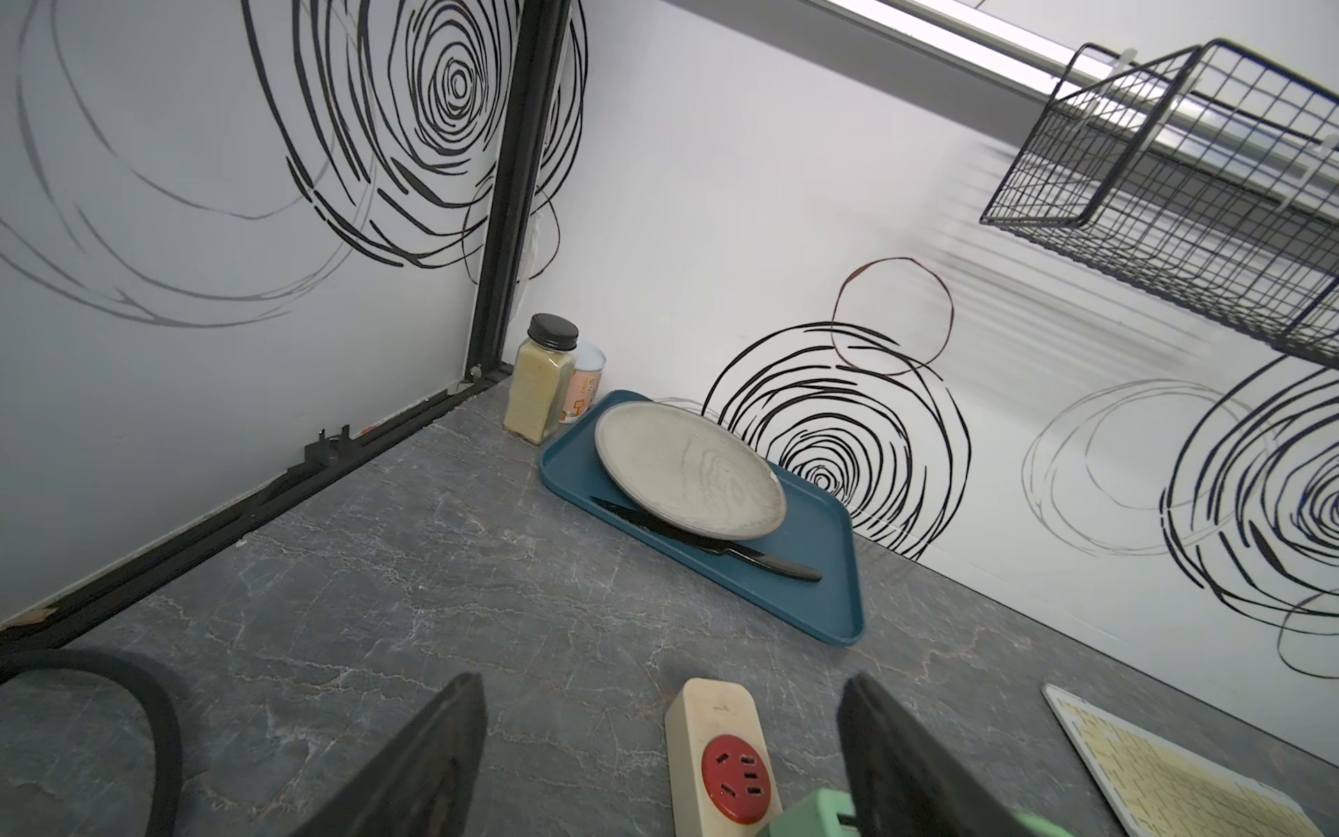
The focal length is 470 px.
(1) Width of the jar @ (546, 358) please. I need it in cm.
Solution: 4.9
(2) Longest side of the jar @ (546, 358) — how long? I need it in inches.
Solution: 4.3
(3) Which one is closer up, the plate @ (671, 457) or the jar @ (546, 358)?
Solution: jar
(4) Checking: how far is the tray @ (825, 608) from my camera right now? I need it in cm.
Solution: 40.1
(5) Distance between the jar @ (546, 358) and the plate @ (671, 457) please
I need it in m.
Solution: 0.162
